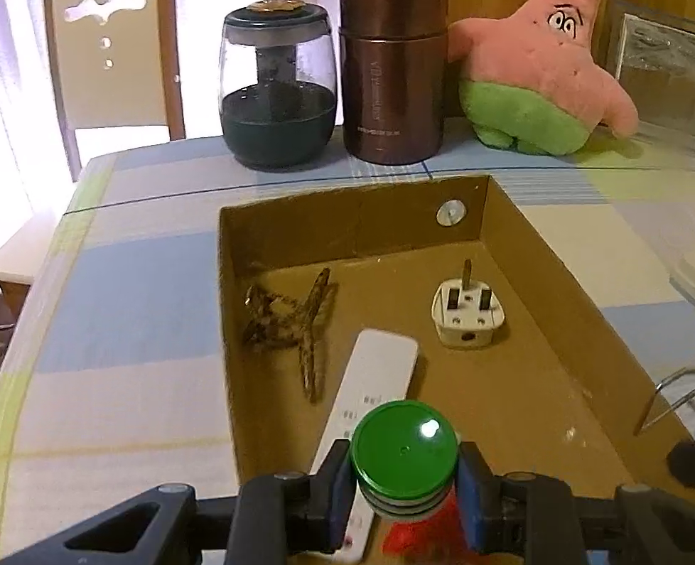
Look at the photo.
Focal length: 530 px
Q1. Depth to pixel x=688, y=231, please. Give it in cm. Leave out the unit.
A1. 45.2

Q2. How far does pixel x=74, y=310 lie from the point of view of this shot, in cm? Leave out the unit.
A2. 39.5

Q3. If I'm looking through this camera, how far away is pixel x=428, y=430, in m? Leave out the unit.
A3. 0.138

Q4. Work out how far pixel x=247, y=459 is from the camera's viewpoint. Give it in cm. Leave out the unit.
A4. 24.6

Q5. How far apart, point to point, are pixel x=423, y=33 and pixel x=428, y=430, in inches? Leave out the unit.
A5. 17.5

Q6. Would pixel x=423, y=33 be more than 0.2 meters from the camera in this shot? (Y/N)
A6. Y

